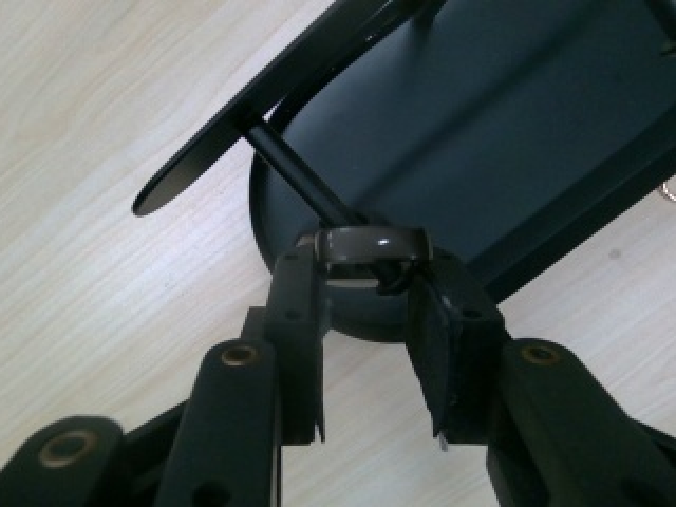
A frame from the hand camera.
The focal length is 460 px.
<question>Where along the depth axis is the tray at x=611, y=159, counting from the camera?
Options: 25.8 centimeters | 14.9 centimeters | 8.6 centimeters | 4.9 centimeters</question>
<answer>25.8 centimeters</answer>
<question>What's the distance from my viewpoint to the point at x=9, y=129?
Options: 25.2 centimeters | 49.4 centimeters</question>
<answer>25.2 centimeters</answer>
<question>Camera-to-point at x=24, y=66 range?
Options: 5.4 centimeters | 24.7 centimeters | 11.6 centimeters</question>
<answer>24.7 centimeters</answer>
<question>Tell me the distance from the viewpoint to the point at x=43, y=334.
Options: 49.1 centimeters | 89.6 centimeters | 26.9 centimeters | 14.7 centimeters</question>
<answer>26.9 centimeters</answer>
